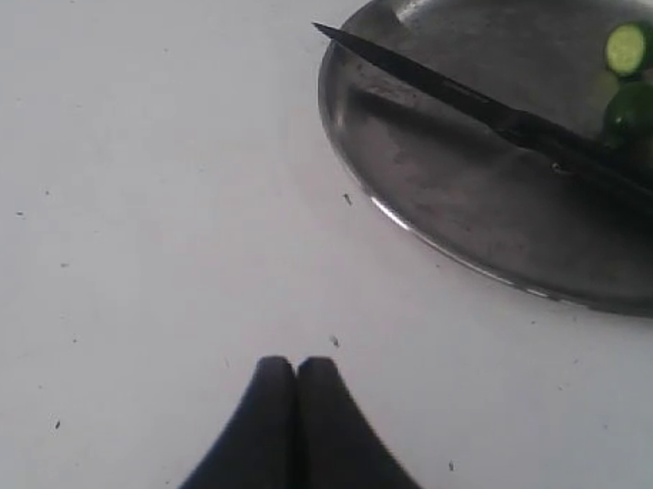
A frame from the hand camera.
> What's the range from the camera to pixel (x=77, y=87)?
Approx. 0.354 m.
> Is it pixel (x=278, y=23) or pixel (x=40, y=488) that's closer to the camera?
Pixel (x=40, y=488).
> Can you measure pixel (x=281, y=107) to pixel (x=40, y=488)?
Approx. 0.210 m.
